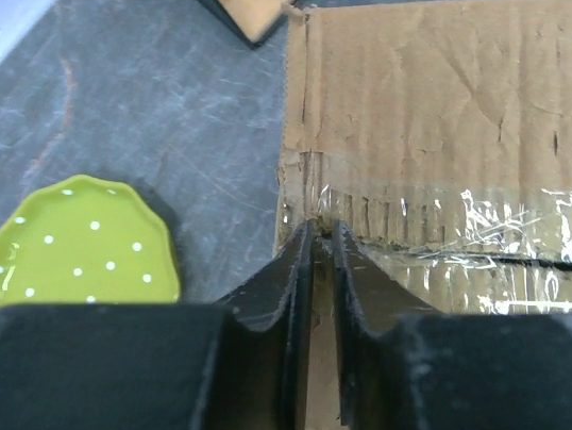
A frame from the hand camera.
In a selfie-style mirrored version of this photo, is the box near (482, 135) on the right side? No
Which half of the picture (left or right) would you mask so that the part of the box near (482, 135) disappears? Right
